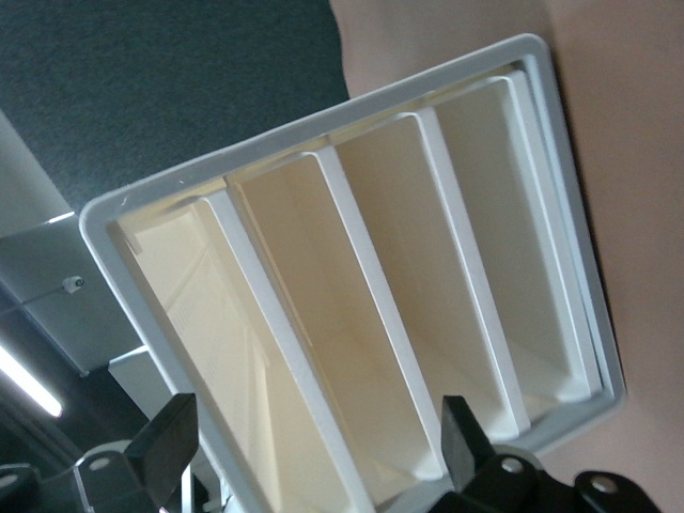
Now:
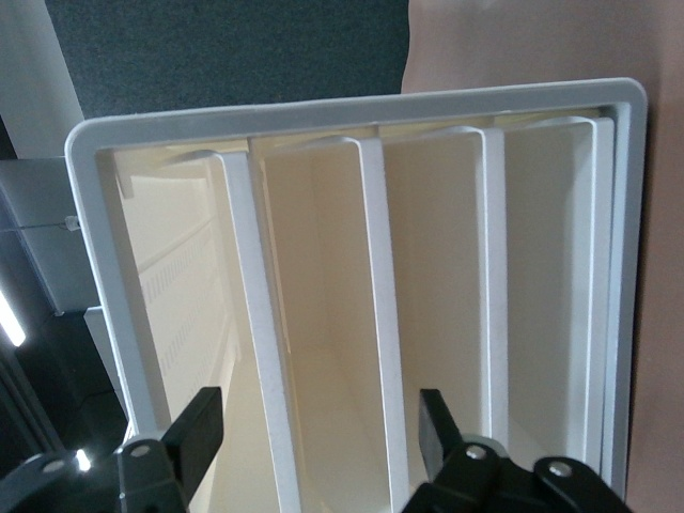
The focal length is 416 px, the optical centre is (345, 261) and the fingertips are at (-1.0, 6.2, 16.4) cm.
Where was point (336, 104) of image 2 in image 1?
[287, 128]
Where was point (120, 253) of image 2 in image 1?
[147, 299]
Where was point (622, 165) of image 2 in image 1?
[542, 105]
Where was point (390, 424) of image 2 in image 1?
[410, 377]
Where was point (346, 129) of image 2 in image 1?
[302, 145]
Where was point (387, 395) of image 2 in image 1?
[400, 355]
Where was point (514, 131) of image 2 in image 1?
[444, 104]
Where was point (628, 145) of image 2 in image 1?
[542, 88]
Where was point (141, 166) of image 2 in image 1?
[141, 223]
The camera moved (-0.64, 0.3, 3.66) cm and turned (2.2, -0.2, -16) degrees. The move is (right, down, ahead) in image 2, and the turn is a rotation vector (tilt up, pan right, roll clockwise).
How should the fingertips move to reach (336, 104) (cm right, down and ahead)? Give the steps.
Same point in image 1: (287, 128)
Lens distortion: small
Corrected for the turn = (287, 128) rotated by (-2.2, 0.2, 16) degrees = (325, 135)
Disparity in y = 135 - 104 = 31 px
Pixels from centre = 135 - 261 = -126 px
Depth = (focal length * move down - pixels from centre * move ahead) / disparity = (416 * 0.3 - (-126) * 3.66) / 31 = (124.8 - (-461.16)) / 31 = 585.96 / 31 = 18.9 cm
Right of the camera = (x - centre x) * depth / focal length = (336 - 345) * 18.9 / 416 = -0.4 cm
Down from the camera = (y - centre y) * depth / focal length = (104 - 261) * 18.9 / 416 = -7.1 cm
From the fingertips = (right, down, depth) - fingertips = (-0.4, -7.1, 18.9) - (-1.0, 6.2, 16.4) = (0.6, -13.3, 2.5) cm
Between the fingers? no
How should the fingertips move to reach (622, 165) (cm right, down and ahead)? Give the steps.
Same point in image 1: (542, 105)
Lens distortion: small
Corrected for the turn = (542, 105) rotated by (-2.2, 0.2, 16) degrees = (574, 182)
Disparity in x = 574 - 622 = -48 px
Pixels from centre = 574 - 345 = 229 px
Depth = (focal length * move right - pixels from centre * move ahead) / disparity = (416 * (-0.64) - 229 * 3.66) / (-48) = (-266.24 - 838.14) / (-48) = -1104.38 / (-48) = 23.0 cm
Right of the camera: about 15.6 cm
Down from the camera: about -5.4 cm
From the fingertips = (right, down, depth) - fingertips = (15.6, -5.4, 23.0) - (-1.0, 6.2, 16.4) = (16.6, -11.6, 6.6) cm
Between the fingers? no
